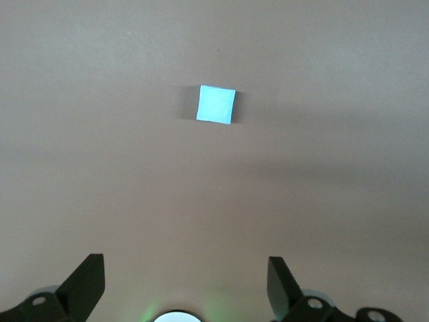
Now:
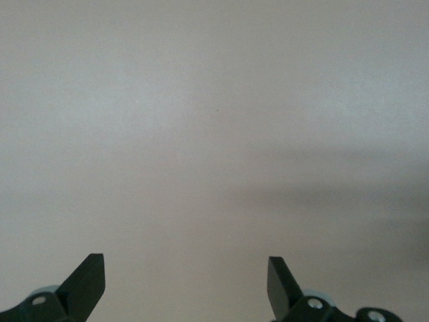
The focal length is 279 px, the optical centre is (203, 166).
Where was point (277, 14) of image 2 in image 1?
out of view
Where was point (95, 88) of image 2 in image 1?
[82, 14]
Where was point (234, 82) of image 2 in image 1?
[240, 18]
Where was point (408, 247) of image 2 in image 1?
[396, 207]
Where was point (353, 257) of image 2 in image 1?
[341, 214]
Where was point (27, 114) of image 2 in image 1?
[3, 39]
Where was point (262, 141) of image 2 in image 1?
[264, 88]
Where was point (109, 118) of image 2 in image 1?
[98, 51]
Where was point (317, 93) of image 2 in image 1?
[329, 39]
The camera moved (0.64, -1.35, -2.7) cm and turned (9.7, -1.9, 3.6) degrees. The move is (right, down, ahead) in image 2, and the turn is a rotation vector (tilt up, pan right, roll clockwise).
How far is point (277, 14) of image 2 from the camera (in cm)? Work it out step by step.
Match in image 1: out of view, so can't triangulate
Depth by eye ≈ 54.5 cm
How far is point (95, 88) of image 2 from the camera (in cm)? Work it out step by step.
Match in image 1: (82, 14)
Lens distortion: small
With the camera's turn undone = (82, 14) rotated by (-9.7, 1.9, -3.6) degrees = (94, 79)
Parallax in y = 79 − 88 = -9 px, too small to triangulate
Depth by eye ≈ 57.7 cm
